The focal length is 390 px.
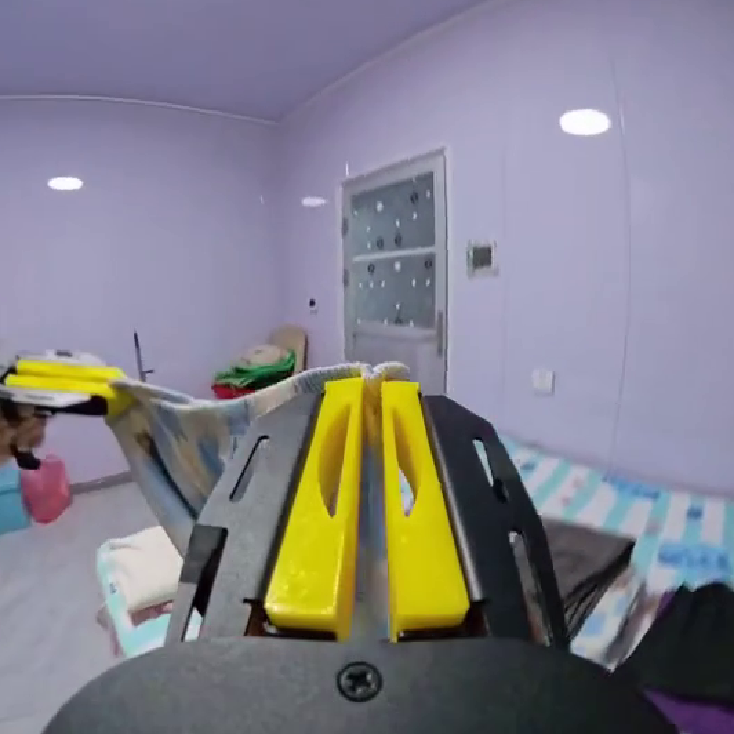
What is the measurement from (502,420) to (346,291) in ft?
4.101

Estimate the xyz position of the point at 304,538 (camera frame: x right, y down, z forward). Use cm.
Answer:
(-1.2, 3.3, 7.0)

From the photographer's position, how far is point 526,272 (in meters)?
1.554

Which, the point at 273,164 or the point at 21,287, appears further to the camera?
the point at 273,164

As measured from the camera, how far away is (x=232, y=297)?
2681 mm

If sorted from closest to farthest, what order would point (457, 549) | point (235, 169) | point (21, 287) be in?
point (457, 549) < point (21, 287) < point (235, 169)

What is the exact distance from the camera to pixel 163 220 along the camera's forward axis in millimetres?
2312

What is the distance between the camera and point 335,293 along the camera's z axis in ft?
8.130

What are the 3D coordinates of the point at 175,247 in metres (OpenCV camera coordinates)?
(-1.284, -0.814, 2.383)

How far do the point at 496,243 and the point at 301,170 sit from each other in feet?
5.607

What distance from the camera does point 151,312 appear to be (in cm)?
229.8

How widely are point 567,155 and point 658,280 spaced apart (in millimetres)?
632

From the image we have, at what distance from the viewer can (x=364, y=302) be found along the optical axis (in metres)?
2.314

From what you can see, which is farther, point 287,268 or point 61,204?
point 287,268

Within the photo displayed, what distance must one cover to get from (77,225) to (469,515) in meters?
2.754

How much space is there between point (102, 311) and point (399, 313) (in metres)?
1.823

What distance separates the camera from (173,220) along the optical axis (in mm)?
2359

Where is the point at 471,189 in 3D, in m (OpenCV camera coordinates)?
(0.492, -0.839, 1.706)

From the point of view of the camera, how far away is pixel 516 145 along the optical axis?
151.2 centimetres

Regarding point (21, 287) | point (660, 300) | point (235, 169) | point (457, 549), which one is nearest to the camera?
point (457, 549)

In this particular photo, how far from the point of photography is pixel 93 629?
1.100 metres

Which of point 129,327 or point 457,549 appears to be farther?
point 129,327

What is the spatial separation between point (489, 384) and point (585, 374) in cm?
44.8
